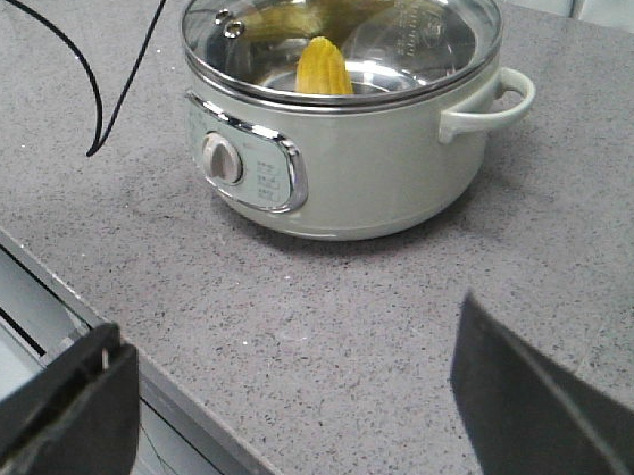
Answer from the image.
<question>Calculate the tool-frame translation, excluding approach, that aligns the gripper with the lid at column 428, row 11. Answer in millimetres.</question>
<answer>119 millimetres to the right, then 58 millimetres up</answer>
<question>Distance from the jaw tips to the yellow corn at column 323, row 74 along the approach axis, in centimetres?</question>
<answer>Approximately 37.1 centimetres</answer>
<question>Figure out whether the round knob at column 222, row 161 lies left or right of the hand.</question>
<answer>Left</answer>
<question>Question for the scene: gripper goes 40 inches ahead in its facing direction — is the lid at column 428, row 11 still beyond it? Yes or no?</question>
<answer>No</answer>
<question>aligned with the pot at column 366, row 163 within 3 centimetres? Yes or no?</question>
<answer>No</answer>
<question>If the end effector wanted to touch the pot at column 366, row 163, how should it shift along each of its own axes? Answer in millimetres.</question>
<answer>51 millimetres to the right, then 31 millimetres down, then 256 millimetres forward</answer>
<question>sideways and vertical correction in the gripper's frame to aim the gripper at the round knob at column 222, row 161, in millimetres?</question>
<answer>47 millimetres to the left, then 40 millimetres down</answer>
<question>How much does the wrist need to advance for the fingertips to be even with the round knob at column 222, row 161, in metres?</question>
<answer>Approximately 0.289 metres</answer>
